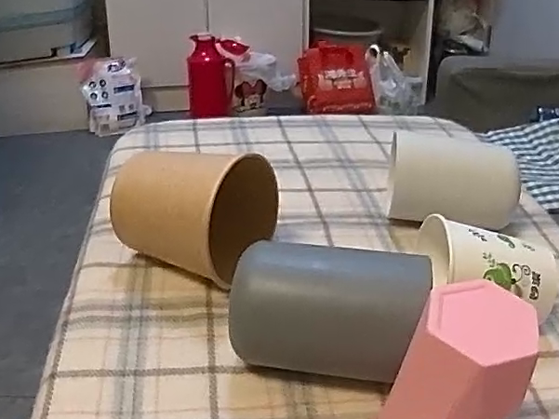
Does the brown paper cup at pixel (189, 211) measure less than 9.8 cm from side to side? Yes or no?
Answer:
yes
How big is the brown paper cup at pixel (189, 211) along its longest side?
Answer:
approximately 11.6 cm
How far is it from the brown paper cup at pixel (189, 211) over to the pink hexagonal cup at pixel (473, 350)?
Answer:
approximately 19.5 cm
